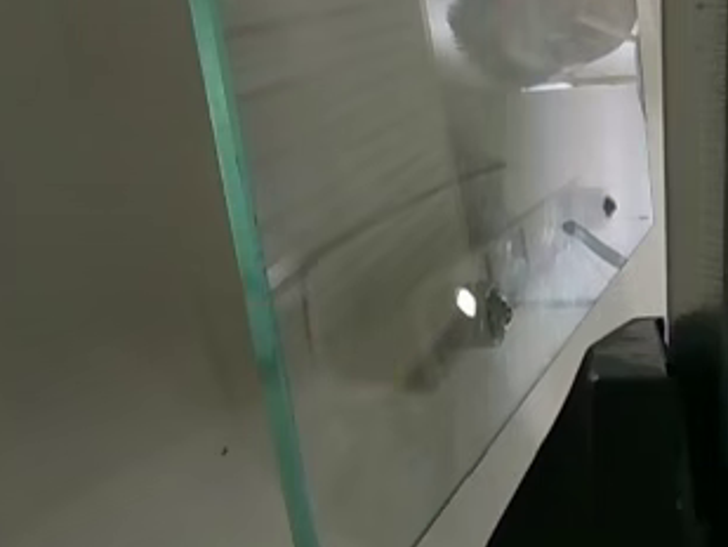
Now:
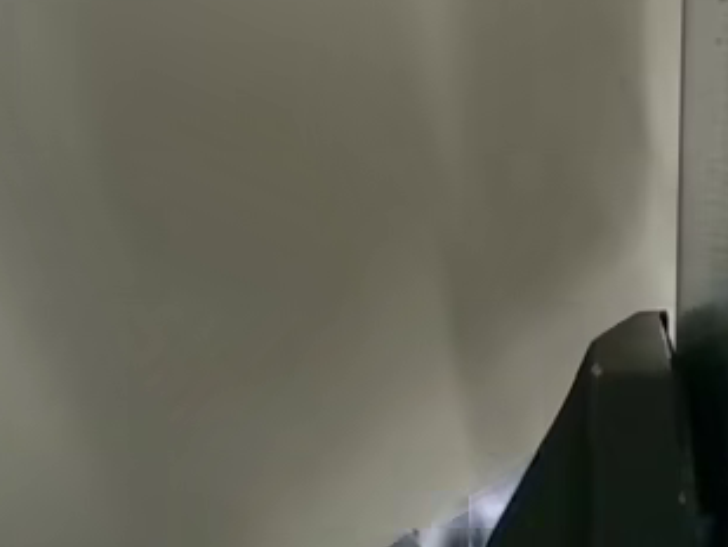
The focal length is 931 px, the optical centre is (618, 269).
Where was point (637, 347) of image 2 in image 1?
on the gripper
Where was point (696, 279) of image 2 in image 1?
moved
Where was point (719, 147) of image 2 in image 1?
moved
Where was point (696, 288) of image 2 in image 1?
moved
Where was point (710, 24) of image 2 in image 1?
moved
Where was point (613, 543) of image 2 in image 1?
on the gripper
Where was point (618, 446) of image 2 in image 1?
on the gripper
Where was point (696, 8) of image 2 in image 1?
moved
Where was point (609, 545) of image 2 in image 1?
on the gripper
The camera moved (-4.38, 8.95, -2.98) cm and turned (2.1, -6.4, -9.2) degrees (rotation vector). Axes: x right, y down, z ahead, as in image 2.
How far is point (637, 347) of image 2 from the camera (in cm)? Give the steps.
Same point in image 1: it moves with the camera, so can't triangulate
Depth by eye ~ 7.8 cm
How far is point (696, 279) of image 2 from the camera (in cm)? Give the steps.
Same point in image 1: it moved, so can't triangulate
Depth by eye ~ 7.4 cm
